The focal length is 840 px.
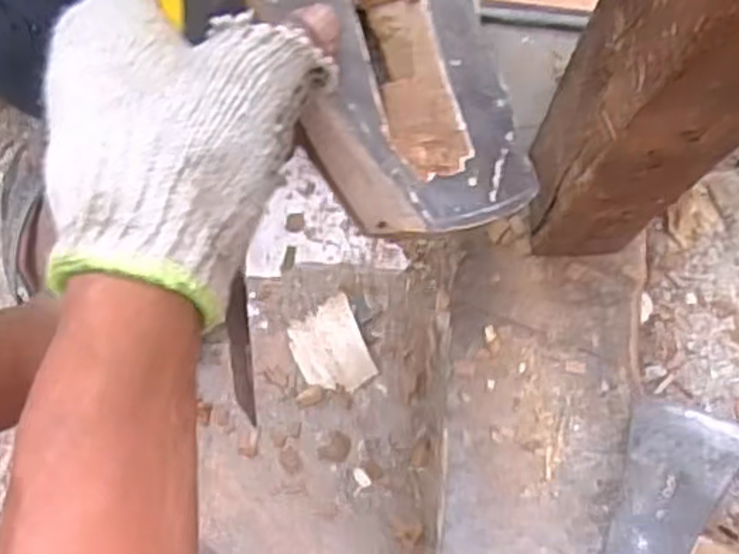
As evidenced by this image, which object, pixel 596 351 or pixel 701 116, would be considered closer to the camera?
pixel 701 116

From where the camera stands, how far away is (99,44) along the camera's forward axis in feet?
0.865

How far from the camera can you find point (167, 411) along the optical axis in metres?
0.257

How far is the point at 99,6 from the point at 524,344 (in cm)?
30.3

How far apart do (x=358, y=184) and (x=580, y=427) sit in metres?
0.227

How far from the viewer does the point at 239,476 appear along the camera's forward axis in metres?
0.559

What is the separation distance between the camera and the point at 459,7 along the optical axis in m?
0.372

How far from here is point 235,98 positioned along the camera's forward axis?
0.829 ft

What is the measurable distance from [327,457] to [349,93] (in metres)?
0.299

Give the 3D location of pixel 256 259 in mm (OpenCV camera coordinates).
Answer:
(-78, -12, 583)

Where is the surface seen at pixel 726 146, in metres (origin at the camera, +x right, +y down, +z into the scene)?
(0.136, -0.050, 0.321)

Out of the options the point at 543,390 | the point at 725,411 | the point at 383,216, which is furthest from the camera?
the point at 725,411

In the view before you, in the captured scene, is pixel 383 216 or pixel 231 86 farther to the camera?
pixel 383 216

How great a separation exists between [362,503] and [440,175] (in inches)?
10.72

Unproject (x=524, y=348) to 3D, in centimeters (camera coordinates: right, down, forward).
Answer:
(8.9, 4.1, 48.4)

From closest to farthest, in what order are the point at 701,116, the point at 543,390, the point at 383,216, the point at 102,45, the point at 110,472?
1. the point at 110,472
2. the point at 102,45
3. the point at 701,116
4. the point at 383,216
5. the point at 543,390

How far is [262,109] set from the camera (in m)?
0.256

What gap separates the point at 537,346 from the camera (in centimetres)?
48.4

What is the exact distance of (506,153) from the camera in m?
0.379

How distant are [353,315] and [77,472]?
344 millimetres

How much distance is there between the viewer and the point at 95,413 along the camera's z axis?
238 millimetres

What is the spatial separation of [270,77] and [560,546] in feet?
1.045

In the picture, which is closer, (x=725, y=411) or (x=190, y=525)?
(x=190, y=525)
